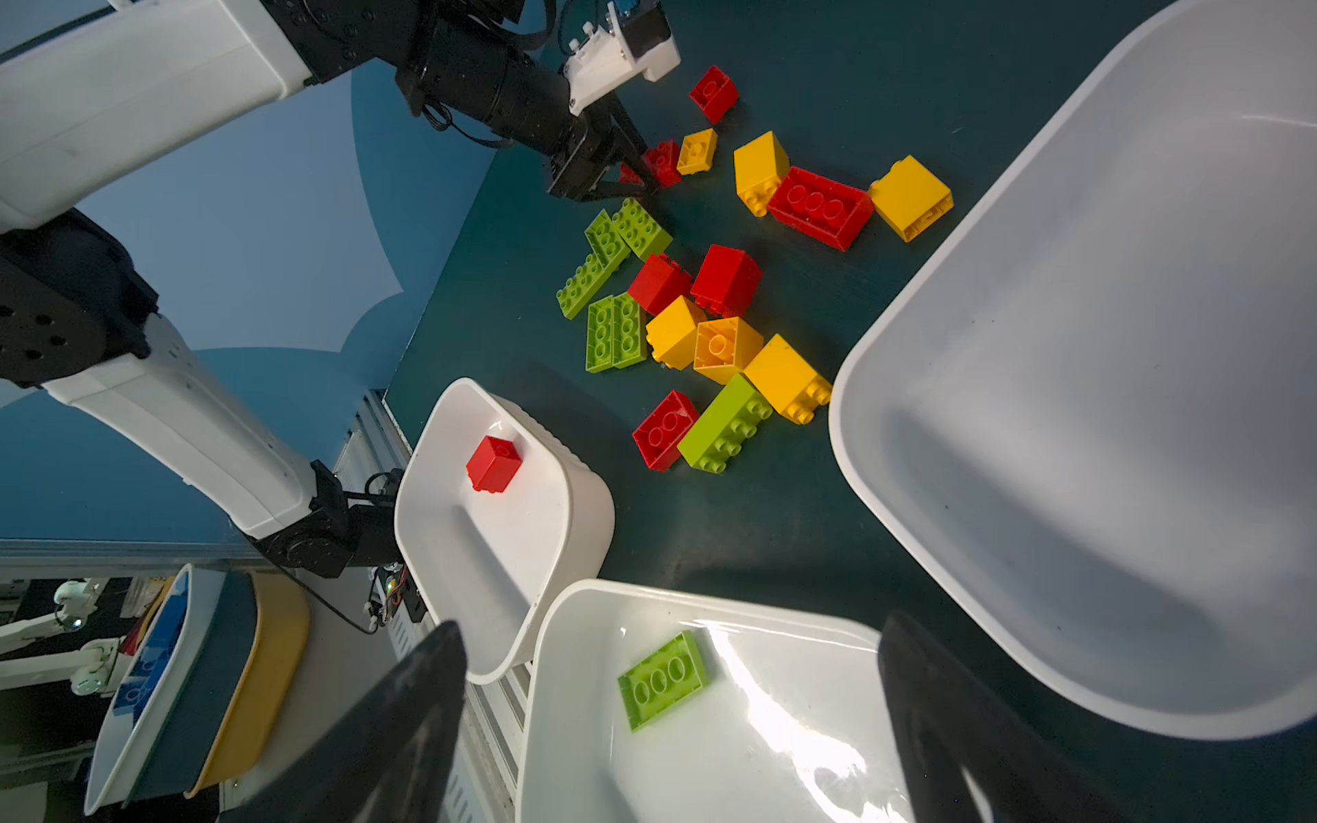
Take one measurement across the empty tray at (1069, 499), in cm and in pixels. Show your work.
Real size ≈ 21.8 cm
Edges: (1073, 94), (1073, 701)
Size in pixels = 701 − 94 = 607 px
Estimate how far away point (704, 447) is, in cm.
30.1
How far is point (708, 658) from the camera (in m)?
0.290
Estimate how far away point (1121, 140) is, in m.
0.217
